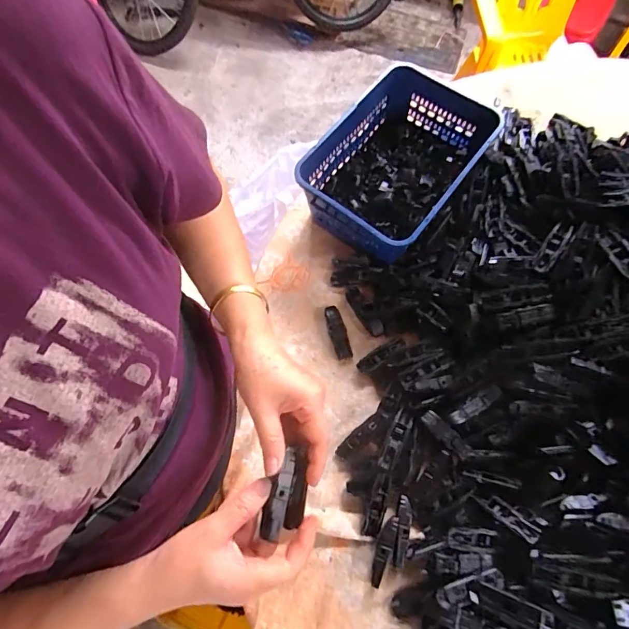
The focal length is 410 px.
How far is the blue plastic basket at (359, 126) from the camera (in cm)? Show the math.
Endpoints: (447, 87), (332, 235)
Real size ≈ 25.8 cm
Size in pixels = √((447 - 332)² + (235 - 87)²) = 187 px
Distance from the camera = focal length × real size / size in pixels = 410 × 25.8 / 187 = 56.6 cm
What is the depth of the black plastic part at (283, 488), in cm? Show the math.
Endpoints: (292, 446), (276, 543)
Real size ≈ 8.1 cm
Size in pixels = √((292 - 276)² + (543 - 446)²) = 98 px
Distance from the camera = focal length × real size / size in pixels = 410 × 8.1 / 98 = 33.9 cm
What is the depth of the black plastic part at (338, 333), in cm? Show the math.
Endpoints: (328, 306), (347, 360)
Real size ≈ 7.4 cm
Size in pixels = √((347 - 328)² + (360 - 306)²) = 57 px
Distance from the camera = focal length × real size / size in pixels = 410 × 7.4 / 57 = 53.2 cm
